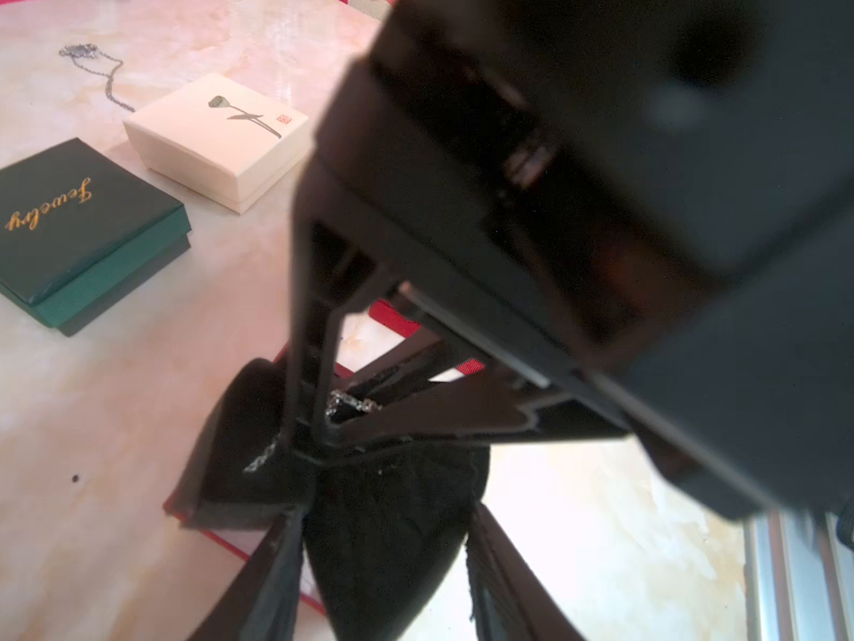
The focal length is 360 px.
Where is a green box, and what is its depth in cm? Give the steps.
Location: (47, 220)
Endpoints: (1, 293), (103, 155)
Span in the image = sqrt((103 - 1)**2 + (293 - 155)**2) = 172 px
Physical span ~ 9.0 cm
Depth = focal length * physical span / span in the image = 360 * 9.0 / 172 = 18.8 cm
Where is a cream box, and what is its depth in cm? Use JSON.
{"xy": [220, 138], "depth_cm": 24.1}
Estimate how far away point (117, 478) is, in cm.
15.8
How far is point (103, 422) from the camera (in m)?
0.168
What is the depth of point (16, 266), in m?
0.164
